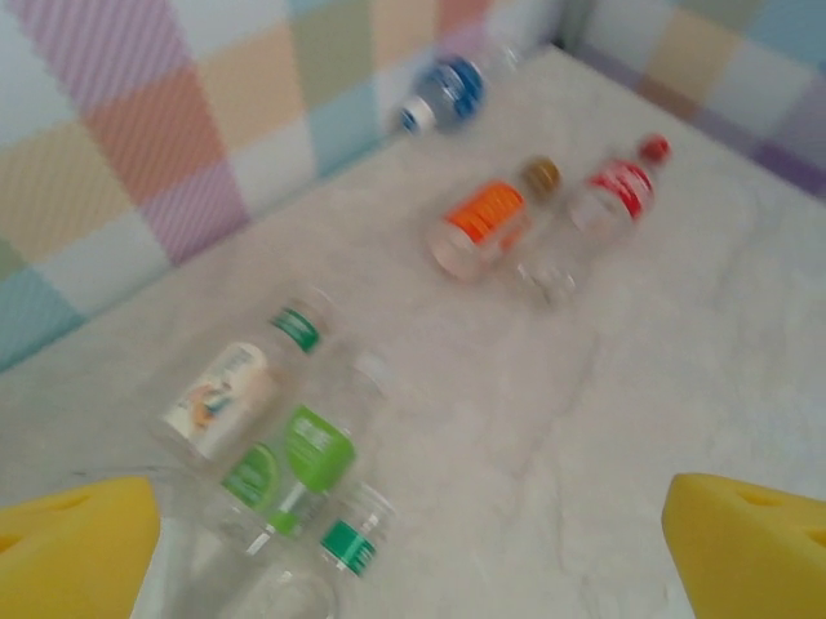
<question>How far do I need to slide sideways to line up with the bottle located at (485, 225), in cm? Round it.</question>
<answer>7 cm right</answer>
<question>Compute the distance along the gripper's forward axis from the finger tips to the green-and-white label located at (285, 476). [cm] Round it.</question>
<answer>18 cm</answer>
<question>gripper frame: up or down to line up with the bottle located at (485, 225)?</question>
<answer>down</answer>
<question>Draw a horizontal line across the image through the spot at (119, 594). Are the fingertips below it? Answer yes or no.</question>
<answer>no</answer>
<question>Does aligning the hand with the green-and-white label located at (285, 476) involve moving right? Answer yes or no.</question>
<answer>no</answer>
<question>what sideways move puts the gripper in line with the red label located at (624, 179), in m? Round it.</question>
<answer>0.20 m right</answer>
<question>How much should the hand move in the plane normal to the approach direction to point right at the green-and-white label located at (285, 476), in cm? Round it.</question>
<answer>8 cm left, 17 cm down</answer>
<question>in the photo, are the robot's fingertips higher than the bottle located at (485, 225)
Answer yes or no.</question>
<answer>no</answer>
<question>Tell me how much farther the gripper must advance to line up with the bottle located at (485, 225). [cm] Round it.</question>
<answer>35 cm</answer>
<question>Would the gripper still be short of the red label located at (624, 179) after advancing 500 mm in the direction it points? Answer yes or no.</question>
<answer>no</answer>
